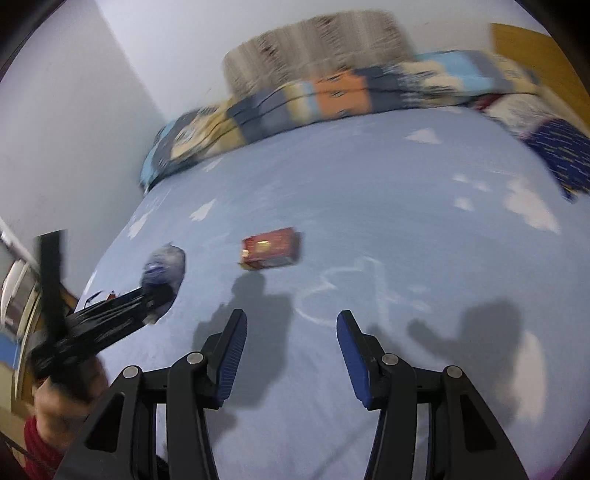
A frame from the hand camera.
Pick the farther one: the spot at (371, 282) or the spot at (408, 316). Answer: The spot at (371, 282).
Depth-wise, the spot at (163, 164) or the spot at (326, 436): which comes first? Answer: The spot at (326, 436).
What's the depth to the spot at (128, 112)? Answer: About 79.3 centimetres.
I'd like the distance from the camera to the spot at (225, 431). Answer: About 19.8 centimetres.
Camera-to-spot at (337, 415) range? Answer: About 18.1 centimetres.
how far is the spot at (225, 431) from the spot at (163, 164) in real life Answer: About 98.0 centimetres.
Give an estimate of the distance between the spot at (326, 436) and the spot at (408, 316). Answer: About 15.3 centimetres.
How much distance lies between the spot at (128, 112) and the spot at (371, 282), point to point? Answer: About 135.6 centimetres.
